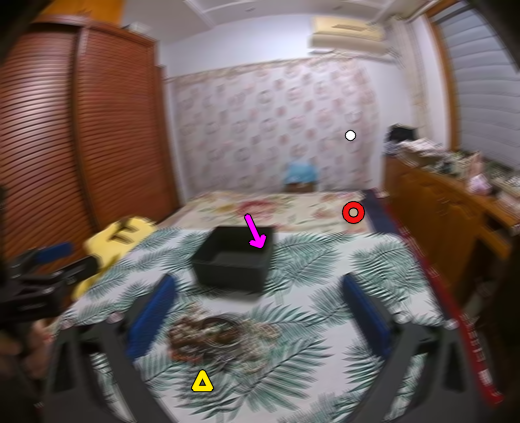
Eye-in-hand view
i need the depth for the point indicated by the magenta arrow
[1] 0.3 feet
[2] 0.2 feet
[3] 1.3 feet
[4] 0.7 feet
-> 3
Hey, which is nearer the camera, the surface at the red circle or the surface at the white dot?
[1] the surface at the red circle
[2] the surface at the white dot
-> 1
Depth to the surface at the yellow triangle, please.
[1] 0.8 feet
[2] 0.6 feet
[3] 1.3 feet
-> 2
